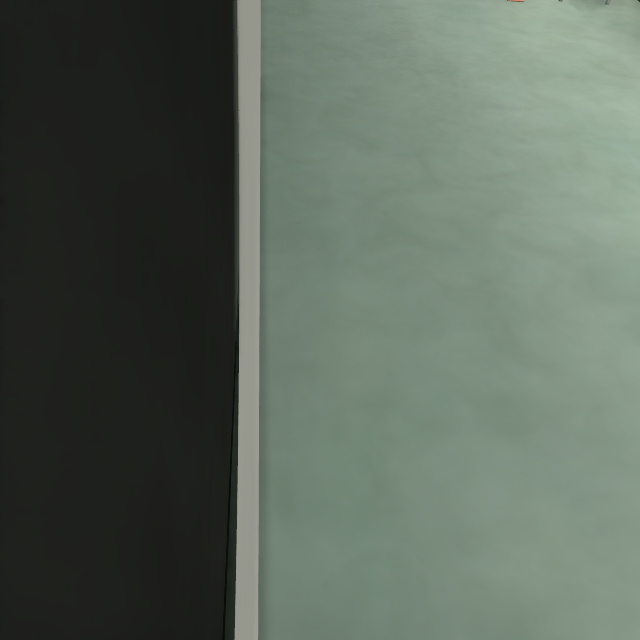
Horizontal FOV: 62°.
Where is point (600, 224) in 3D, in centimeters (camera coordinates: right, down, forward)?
(172.6, -58.8, 328.5)

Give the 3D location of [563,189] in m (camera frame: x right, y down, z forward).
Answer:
(1.610, -0.863, 3.530)

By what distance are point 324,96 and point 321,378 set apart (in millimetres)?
2750

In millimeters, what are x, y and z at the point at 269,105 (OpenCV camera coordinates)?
(-378, -1606, 3997)

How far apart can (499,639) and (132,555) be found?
1.63m

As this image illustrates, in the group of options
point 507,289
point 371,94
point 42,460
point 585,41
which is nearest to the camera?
point 42,460

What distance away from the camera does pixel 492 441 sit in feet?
7.06

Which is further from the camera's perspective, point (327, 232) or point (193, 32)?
point (327, 232)

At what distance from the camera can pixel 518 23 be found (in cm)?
582.7

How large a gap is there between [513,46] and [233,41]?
4.36 metres

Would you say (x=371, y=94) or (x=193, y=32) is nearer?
(x=193, y=32)

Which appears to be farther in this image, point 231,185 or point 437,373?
point 437,373

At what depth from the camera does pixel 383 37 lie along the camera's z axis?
5181 mm

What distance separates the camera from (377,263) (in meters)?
2.85

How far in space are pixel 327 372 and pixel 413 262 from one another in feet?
2.98

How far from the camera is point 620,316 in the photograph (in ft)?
8.95

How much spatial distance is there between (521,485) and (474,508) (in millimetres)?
225

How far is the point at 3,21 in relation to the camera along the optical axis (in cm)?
21.0

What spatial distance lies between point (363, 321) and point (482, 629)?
1.33 metres

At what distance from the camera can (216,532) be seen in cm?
127.9

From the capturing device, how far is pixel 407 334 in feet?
8.25

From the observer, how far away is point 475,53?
5097 millimetres

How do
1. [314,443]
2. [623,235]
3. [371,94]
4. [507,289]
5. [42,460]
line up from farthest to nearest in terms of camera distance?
1. [371,94]
2. [623,235]
3. [507,289]
4. [314,443]
5. [42,460]
